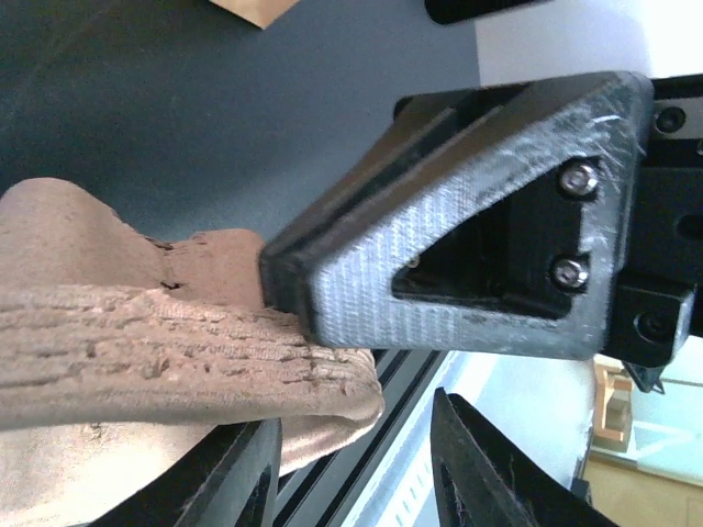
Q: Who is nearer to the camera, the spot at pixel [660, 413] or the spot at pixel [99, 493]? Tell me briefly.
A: the spot at pixel [99, 493]
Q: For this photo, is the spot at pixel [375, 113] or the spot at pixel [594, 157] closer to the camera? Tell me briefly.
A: Looks like the spot at pixel [594, 157].
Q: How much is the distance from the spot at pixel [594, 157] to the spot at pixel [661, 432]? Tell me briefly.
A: Just about 3.707 meters.
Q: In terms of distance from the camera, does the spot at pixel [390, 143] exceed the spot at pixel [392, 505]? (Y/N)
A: N
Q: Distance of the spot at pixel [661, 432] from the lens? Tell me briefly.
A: About 2.927 meters.
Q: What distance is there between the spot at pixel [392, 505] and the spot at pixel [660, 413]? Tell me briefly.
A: Estimated: 3.443 meters.
